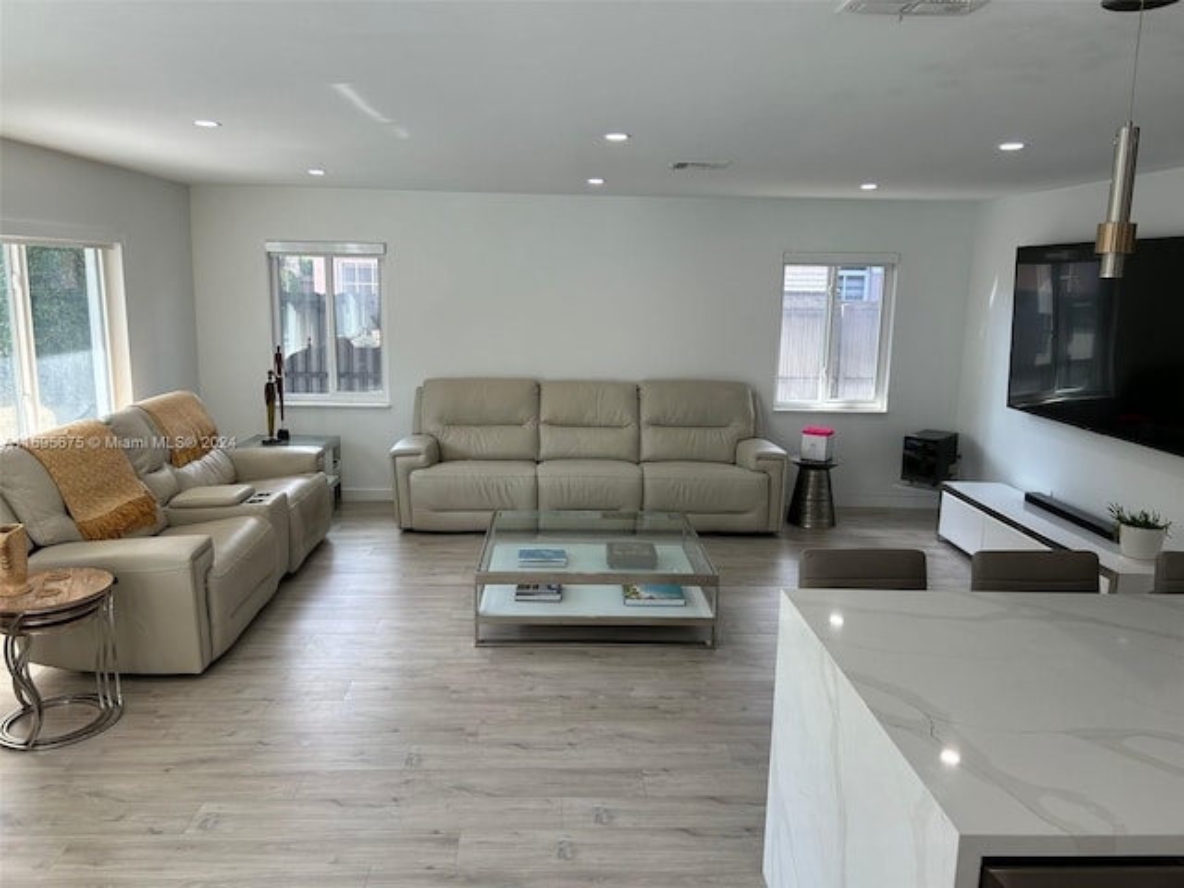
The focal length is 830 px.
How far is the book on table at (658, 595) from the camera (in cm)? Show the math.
Edge pixels: (622, 595), (685, 595)
Real span ≈ 32.7 cm
Span in the image = 685 − 622 = 63 px
Distance = focal length × real span ÷ span in the image = 830 × 32.7 ÷ 63 = 430.8 cm
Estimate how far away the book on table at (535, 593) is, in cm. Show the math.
Edge pixels: (514, 593), (562, 593)
Real span ≈ 25.3 cm
Span in the image = 562 − 514 = 48 px
Distance = focal length × real span ÷ span in the image = 830 × 25.3 ÷ 48 = 437.5 cm
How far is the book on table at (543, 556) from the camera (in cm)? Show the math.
Edge pixels: (517, 557), (568, 557)
Real span ≈ 26.7 cm
Span in the image = 568 − 517 = 51 px
Distance = focal length × real span ÷ span in the image = 830 × 26.7 ÷ 51 = 434.5 cm
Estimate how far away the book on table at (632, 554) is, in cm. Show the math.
Edge pixels: (606, 556), (658, 556)
Real span ≈ 28.0 cm
Span in the image = 658 − 606 = 52 px
Distance = focal length × real span ÷ span in the image = 830 × 28.0 ÷ 52 = 446.9 cm
